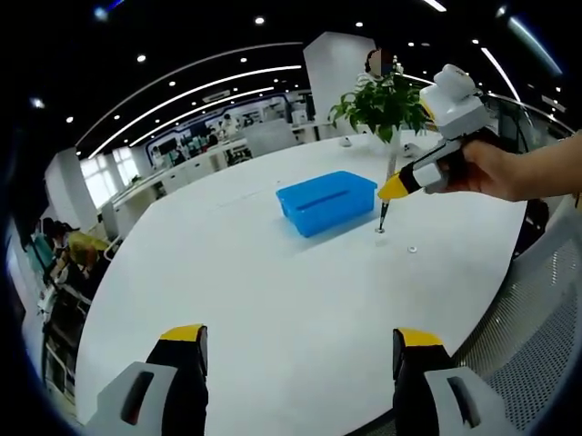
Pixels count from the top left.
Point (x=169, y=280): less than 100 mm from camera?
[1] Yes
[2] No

2

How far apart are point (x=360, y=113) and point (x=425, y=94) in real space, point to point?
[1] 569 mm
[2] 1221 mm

1

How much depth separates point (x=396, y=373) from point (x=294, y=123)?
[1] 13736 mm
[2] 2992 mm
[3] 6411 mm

2

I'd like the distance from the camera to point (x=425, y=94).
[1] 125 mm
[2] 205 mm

1

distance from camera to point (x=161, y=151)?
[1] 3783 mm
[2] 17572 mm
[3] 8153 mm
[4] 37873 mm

1

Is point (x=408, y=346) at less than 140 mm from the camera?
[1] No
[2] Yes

2

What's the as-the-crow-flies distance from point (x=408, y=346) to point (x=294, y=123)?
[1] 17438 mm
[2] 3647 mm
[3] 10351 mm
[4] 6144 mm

2

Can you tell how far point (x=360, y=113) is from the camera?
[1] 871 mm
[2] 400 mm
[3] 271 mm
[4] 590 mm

4

